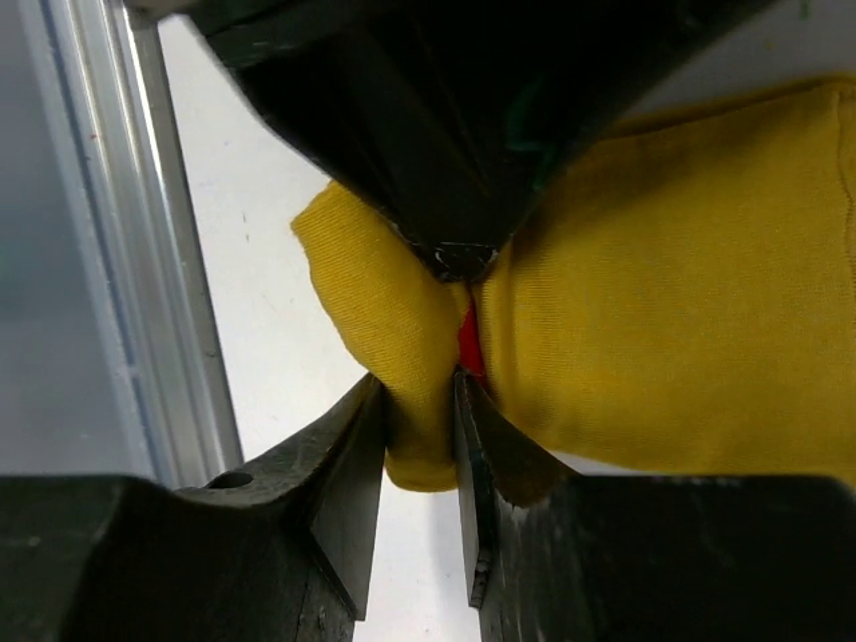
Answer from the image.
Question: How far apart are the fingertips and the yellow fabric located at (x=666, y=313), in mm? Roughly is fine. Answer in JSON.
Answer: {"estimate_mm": 67}

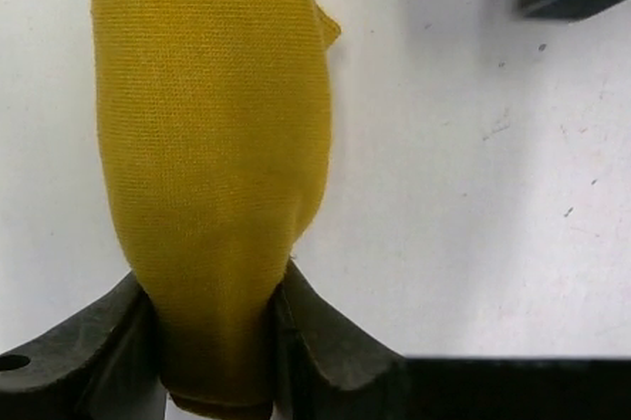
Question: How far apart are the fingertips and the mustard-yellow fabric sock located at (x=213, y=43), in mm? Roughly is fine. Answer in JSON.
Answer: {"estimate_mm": 71}

